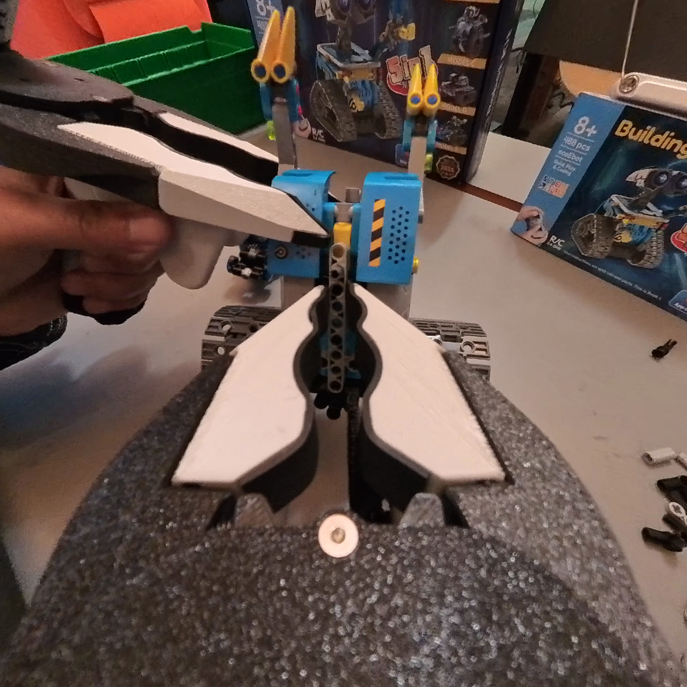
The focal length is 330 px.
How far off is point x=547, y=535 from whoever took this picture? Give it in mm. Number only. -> 58
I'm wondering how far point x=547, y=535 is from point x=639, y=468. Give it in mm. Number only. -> 224
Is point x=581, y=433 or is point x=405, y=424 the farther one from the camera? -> point x=581, y=433
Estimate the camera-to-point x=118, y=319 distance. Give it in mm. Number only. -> 207
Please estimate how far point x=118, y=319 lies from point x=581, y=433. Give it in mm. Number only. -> 310
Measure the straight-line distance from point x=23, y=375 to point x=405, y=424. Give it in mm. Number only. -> 329
